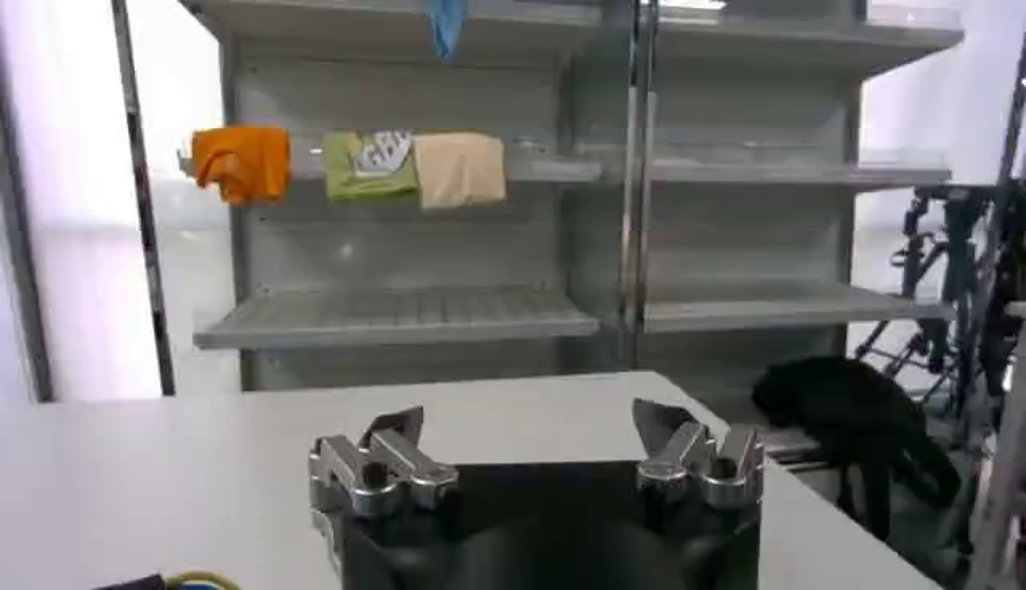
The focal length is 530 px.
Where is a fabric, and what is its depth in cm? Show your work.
Location: (241, 154)
Edges: (193, 165), (289, 165)
Size in pixels = 289 - 193 = 96 px
Real size ≈ 18.8 cm
Depth = focal length * real size / size in pixels = 530 * 18.8 / 96 = 103.8 cm
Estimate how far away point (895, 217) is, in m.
1.80
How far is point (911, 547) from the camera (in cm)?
129.9
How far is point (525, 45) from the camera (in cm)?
136.5
